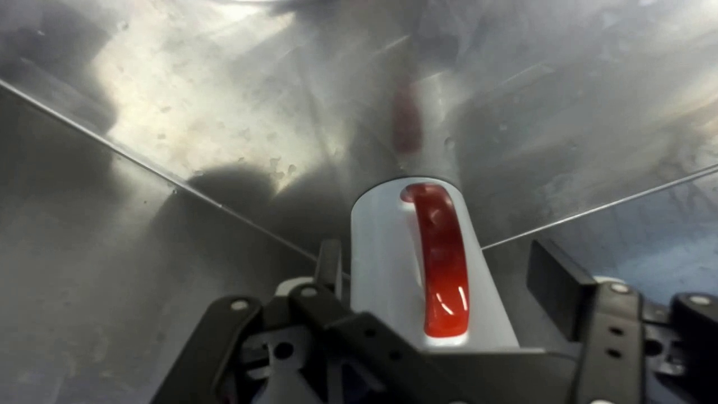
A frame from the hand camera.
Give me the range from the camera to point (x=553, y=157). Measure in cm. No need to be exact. Maybe 23 cm.
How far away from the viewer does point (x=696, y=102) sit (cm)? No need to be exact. The depth is 20 cm.
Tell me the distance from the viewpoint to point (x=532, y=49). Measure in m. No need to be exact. The depth is 0.17 m.
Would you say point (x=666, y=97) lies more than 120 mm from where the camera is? Yes
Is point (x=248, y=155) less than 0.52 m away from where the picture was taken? Yes
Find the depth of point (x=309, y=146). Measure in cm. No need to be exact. 21 cm from the camera.
